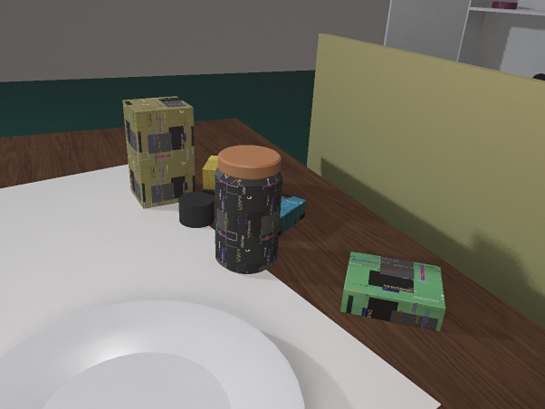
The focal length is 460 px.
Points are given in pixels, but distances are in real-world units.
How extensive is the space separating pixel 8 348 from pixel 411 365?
34.0cm

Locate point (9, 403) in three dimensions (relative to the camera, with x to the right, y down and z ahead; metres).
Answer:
(-0.186, 0.140, 0.325)

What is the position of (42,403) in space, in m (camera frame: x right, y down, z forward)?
(-0.167, 0.144, 0.333)

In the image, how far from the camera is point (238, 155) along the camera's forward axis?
0.471 metres

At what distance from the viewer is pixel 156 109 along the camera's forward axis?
0.586 metres

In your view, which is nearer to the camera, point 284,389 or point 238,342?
point 284,389

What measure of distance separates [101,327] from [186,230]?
0.204 m

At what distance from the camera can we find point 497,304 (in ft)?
1.573

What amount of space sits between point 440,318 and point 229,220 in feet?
0.730

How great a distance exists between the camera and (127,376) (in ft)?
1.182

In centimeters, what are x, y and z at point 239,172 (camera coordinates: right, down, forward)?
(-3.2, -3.1, 44.8)

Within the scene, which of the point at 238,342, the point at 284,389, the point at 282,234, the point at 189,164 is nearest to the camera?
the point at 284,389

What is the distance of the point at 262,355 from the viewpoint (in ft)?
1.224

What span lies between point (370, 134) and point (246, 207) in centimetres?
57.7

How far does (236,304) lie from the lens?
455 millimetres

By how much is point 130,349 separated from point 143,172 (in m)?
0.280

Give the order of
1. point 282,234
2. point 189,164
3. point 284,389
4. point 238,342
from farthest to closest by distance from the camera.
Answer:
point 189,164 → point 282,234 → point 238,342 → point 284,389

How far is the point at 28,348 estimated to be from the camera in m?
0.364

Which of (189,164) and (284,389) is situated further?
(189,164)

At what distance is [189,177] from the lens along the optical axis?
2.113 ft

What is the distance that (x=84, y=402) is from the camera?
337 mm

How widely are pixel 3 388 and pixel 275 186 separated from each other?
0.282 m
